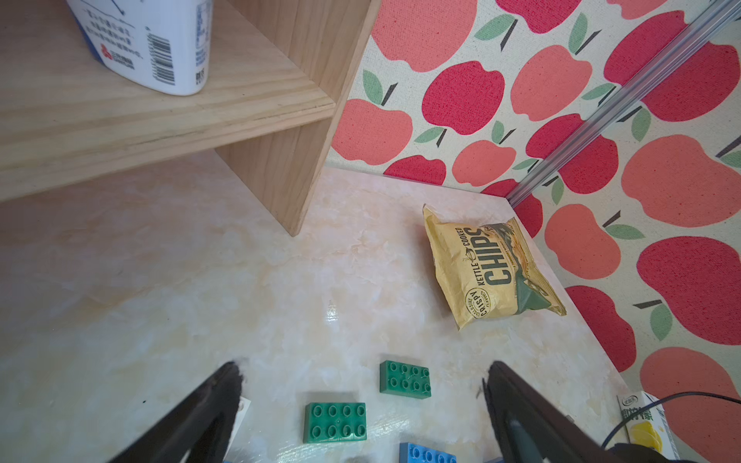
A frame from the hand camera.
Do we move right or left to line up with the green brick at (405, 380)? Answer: Right
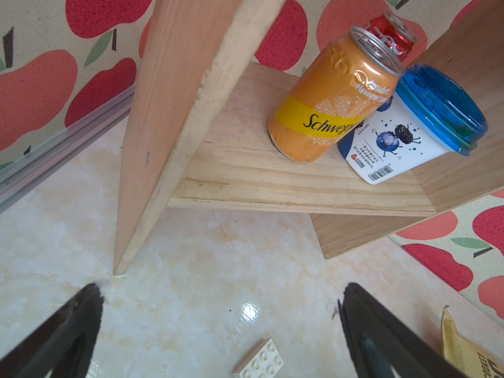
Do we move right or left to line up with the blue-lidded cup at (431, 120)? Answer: Right
